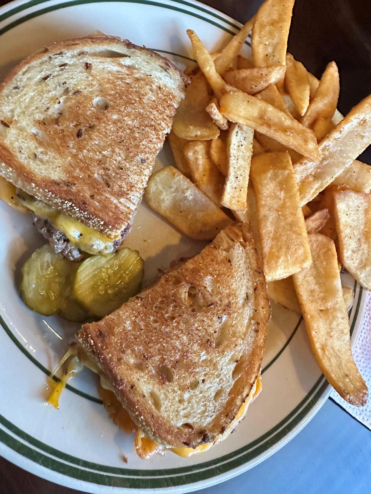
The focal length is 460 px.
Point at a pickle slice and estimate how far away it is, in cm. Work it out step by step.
Pixel: (107, 281)
Endpoints: (78, 302), (140, 257)
Apparent span = sqrt((140 - 78)**2 + (302 - 257)**2) = 77 px
True span ~ 3.9 cm
Depth = focal length * true span / apparent span = 460 * 3.9 / 77 = 23.3 cm
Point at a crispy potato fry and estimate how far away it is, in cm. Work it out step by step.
Pixel: (279, 216)
Endpoints: (270, 152), (288, 275)
Apparent span = sqrt((288 - 270)**2 + (275 - 152)**2) = 124 px
True span ~ 6.5 cm
Depth = focal length * true span / apparent span = 460 * 6.5 / 124 = 24.1 cm
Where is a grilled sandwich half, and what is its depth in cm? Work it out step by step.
Pixel: (187, 344)
Endpoints: (137, 427), (248, 225)
Apparent span = sqrt((248 - 137)**2 + (427 - 225)**2) = 230 px
True span ~ 11.6 cm
Depth = focal length * true span / apparent span = 460 * 11.6 / 230 = 23.2 cm
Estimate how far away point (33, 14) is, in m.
0.234
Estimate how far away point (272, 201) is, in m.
0.243
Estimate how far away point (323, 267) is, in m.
0.251
